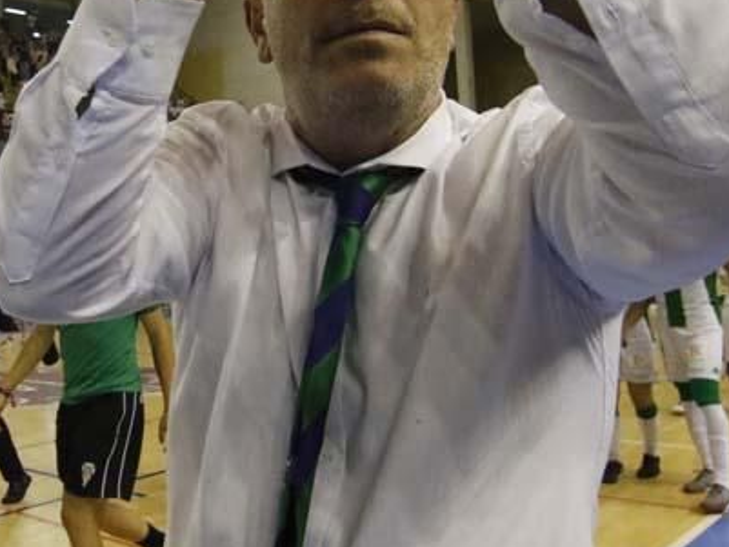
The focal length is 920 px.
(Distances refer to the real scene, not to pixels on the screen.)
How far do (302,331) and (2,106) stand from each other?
85.1 feet

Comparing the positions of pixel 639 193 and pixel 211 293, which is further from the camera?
pixel 211 293

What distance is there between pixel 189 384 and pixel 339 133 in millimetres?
390

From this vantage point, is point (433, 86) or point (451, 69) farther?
point (451, 69)

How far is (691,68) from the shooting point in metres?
0.83

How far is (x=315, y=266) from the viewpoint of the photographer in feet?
3.90

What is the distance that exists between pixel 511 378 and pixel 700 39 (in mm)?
457

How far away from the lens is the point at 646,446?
287 inches

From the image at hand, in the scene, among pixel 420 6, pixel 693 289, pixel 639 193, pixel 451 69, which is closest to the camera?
pixel 639 193

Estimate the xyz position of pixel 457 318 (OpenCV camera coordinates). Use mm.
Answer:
(101, 50, 1135)

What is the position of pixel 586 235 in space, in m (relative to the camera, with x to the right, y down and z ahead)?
(0.22, -0.04, 1.02)

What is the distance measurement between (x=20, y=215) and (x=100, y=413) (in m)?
3.53

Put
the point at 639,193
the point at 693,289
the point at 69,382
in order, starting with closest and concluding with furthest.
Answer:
1. the point at 639,193
2. the point at 69,382
3. the point at 693,289

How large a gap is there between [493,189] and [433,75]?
0.17 m

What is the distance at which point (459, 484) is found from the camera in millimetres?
1133

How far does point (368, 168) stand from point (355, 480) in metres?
0.38

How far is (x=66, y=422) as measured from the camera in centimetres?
427

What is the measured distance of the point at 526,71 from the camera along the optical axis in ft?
88.9

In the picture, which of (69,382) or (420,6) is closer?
(420,6)

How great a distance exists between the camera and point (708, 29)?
32.8 inches

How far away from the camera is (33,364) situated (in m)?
5.02

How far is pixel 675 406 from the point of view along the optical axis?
32.7 ft

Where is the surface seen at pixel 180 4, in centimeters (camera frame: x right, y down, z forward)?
(-20, -30, 97)
